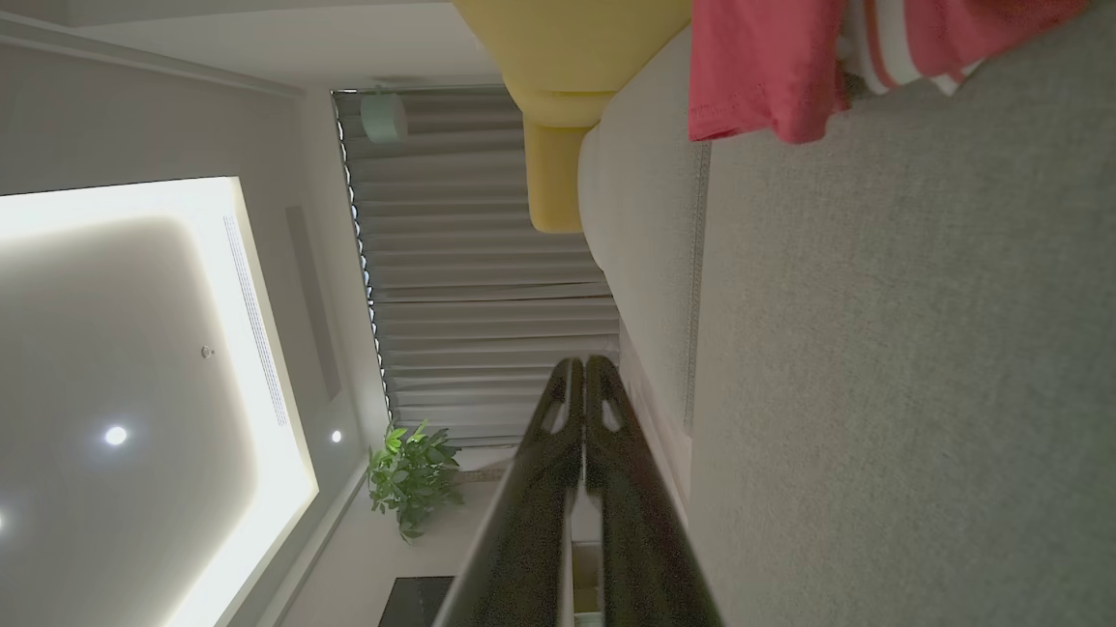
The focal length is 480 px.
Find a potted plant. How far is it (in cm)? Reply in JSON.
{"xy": [409, 475], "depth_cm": 334.4}
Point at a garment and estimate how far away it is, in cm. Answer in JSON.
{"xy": [781, 36], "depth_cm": 14.2}
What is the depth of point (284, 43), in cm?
197.3
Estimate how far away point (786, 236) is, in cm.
22.7
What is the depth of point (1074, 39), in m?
0.100
